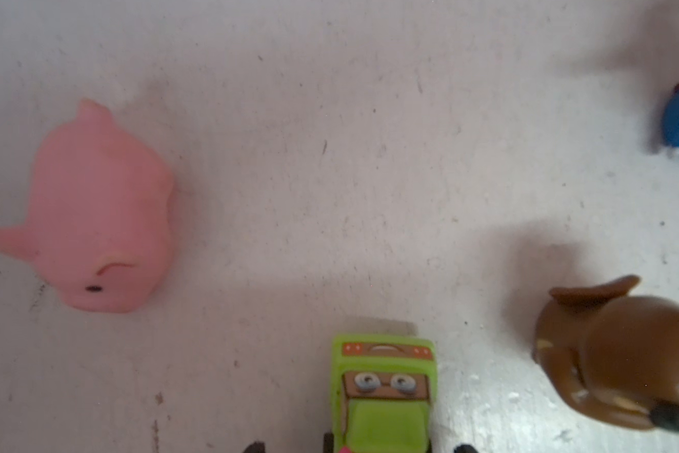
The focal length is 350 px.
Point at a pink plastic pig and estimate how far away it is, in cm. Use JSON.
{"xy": [94, 235], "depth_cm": 8.2}
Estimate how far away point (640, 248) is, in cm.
10.5
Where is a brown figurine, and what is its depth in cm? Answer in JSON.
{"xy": [634, 359], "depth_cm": 7.1}
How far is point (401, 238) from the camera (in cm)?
10.5
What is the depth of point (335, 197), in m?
0.105
